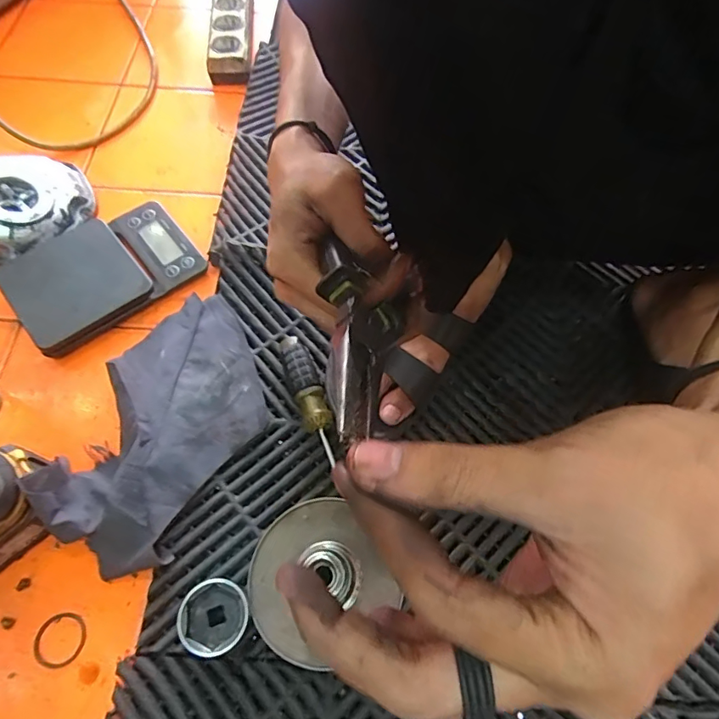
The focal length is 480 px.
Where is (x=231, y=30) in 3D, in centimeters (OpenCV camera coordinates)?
(-18.5, -47.4, 69.6)

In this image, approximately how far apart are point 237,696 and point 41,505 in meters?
0.221

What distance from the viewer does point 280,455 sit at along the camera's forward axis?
1.564 feet

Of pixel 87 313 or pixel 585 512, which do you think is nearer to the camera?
pixel 585 512

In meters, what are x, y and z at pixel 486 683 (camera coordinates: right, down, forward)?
(0.036, 0.093, 0.138)

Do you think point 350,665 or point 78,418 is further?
point 78,418

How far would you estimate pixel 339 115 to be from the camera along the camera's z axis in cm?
35.7

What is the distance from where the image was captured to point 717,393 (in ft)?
0.563

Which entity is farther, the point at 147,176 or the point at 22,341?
the point at 147,176

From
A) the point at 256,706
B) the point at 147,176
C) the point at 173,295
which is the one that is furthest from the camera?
the point at 147,176

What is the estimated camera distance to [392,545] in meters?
0.137

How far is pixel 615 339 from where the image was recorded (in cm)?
53.6

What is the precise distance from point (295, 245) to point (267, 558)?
281 mm

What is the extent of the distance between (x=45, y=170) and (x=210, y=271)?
23.0 centimetres

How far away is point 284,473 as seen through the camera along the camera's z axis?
1.544ft

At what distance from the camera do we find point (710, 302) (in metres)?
0.422

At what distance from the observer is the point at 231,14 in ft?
2.342

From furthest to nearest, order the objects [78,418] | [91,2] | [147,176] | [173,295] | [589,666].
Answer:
[91,2]
[147,176]
[173,295]
[78,418]
[589,666]

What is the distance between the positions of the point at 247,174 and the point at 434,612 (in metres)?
0.603

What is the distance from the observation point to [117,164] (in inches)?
24.78

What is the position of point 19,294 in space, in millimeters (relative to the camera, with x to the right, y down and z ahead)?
(-353, -67, 506)

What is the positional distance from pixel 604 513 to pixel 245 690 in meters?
0.385

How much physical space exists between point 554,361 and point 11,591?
0.553m
